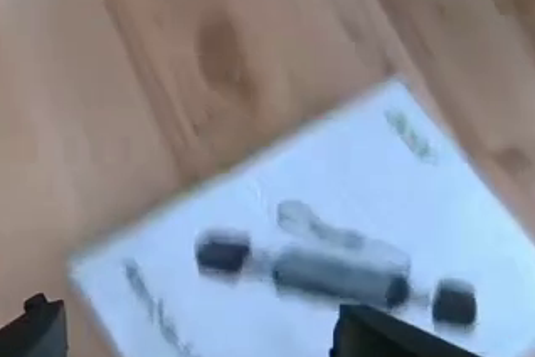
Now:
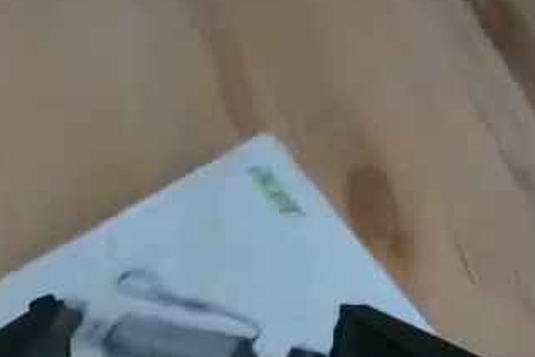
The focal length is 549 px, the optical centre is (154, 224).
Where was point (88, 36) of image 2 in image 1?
out of view
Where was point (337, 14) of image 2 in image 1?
out of view
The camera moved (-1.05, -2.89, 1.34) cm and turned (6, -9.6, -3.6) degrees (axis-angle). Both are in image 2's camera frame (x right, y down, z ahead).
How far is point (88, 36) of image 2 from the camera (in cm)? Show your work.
In image 1: out of view, so can't triangulate
Depth ≈ 19.6 cm
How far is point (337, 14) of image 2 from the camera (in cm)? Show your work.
In image 1: out of view, so can't triangulate
Depth ≈ 19.6 cm
